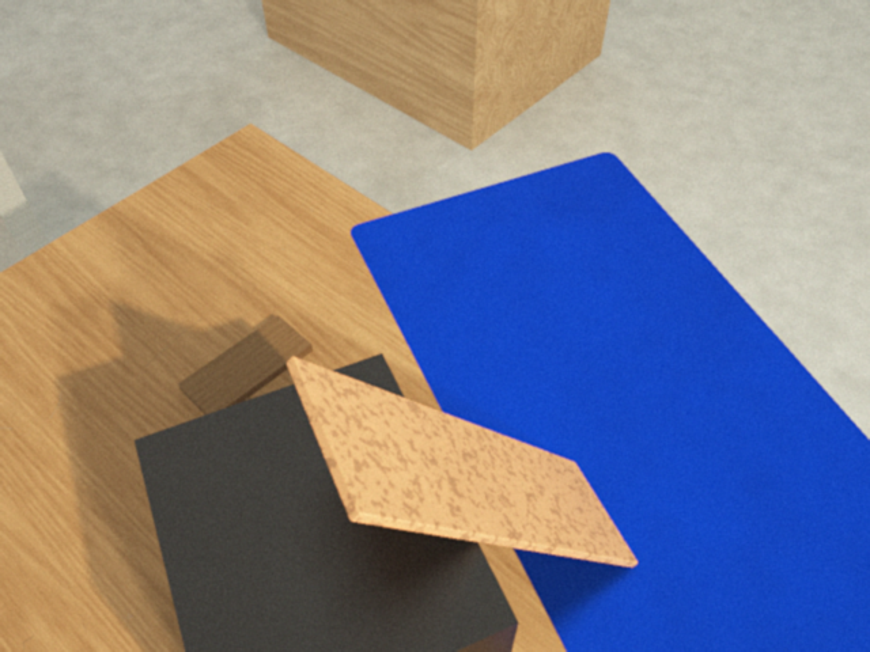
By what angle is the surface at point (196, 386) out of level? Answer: Approximately 0°
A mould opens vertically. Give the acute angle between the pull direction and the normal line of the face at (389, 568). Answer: Approximately 0°
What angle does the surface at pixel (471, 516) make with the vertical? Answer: Approximately 38°
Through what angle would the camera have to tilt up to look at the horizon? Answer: Approximately 51°
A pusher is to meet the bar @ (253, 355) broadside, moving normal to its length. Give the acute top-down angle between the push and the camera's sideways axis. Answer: Approximately 45°
